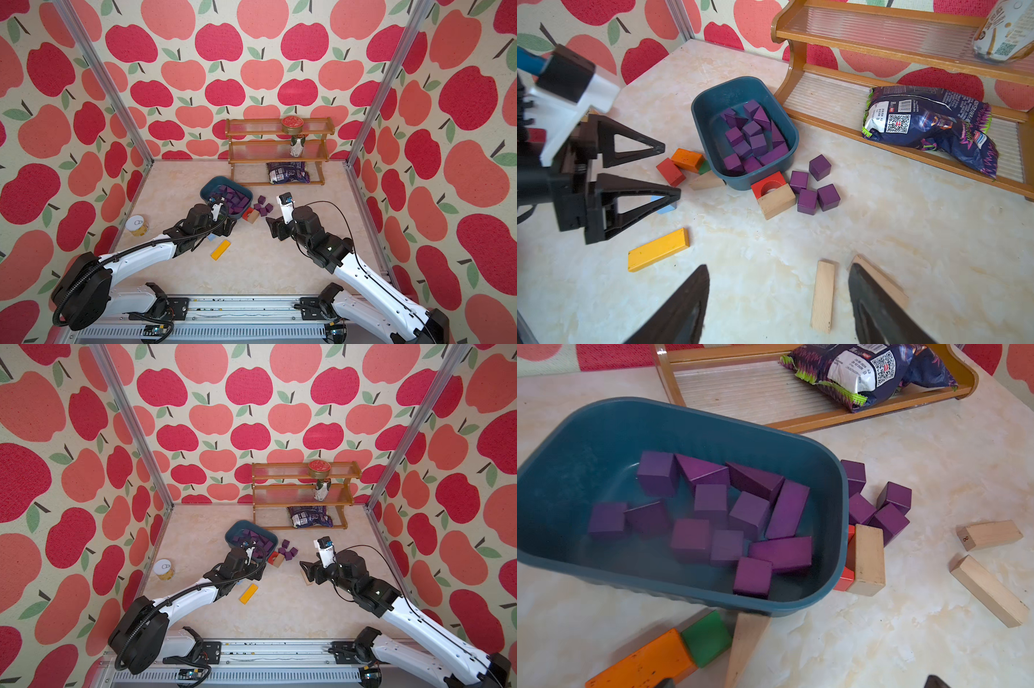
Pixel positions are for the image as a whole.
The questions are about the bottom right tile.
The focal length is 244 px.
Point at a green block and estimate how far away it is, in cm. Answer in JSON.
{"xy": [707, 639], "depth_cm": 18.9}
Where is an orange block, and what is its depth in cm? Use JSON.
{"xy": [638, 672], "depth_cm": 16.2}
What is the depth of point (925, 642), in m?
0.232
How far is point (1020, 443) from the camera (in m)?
0.418
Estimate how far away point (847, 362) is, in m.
0.313
